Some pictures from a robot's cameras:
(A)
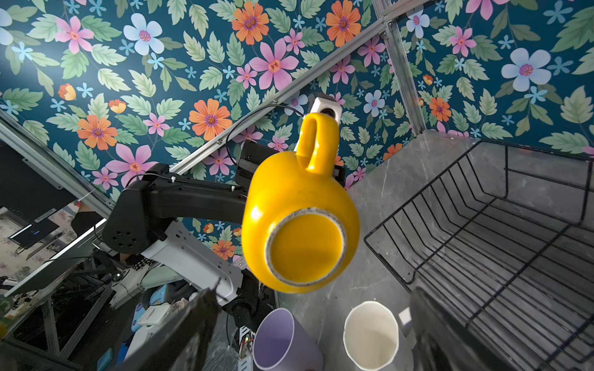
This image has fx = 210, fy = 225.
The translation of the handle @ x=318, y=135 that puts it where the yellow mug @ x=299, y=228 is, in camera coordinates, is 12 mm left, 55 mm down and 9 mm back.
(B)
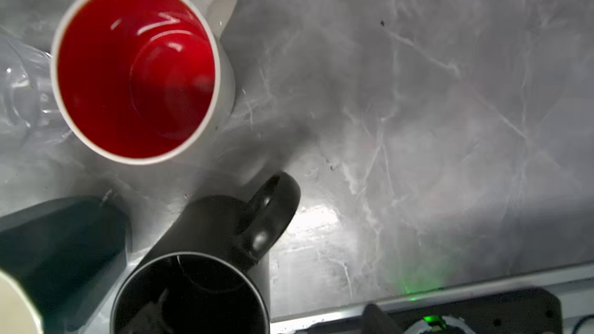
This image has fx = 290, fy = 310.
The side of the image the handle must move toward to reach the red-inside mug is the left.
